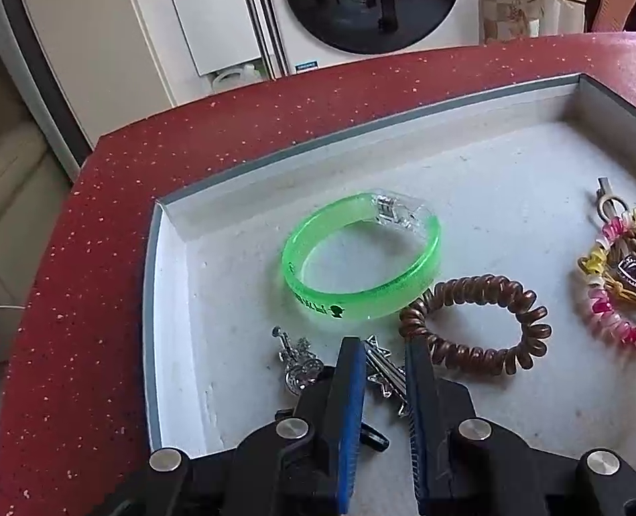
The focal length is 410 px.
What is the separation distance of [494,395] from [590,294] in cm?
6.2

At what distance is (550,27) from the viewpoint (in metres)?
1.004

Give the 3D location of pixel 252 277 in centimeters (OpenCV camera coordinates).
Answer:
(-3.4, 1.0, 21.5)

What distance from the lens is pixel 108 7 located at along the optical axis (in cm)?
67.7

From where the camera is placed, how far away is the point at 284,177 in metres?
0.233

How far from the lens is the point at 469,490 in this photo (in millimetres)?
64

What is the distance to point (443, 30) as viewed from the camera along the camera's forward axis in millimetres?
1069

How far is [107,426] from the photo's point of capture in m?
0.183

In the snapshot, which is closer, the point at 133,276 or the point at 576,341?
the point at 576,341

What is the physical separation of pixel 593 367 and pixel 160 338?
185mm

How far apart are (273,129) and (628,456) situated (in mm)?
310

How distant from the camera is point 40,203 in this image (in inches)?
35.07

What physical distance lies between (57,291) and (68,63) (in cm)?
78.1

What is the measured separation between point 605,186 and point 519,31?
122.8 centimetres

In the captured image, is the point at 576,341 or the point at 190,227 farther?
the point at 190,227

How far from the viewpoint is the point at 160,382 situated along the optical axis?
0.514 ft

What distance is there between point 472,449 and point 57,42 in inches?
40.69

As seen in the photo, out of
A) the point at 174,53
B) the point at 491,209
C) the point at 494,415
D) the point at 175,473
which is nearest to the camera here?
the point at 175,473

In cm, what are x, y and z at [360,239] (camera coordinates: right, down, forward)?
(2.2, -1.0, 21.3)

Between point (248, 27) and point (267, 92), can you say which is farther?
point (248, 27)

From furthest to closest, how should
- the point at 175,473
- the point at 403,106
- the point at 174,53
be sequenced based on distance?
the point at 174,53 → the point at 403,106 → the point at 175,473

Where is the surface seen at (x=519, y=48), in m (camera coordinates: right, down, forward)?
(0.190, -0.207, 0.331)

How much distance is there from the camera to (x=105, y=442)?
177mm
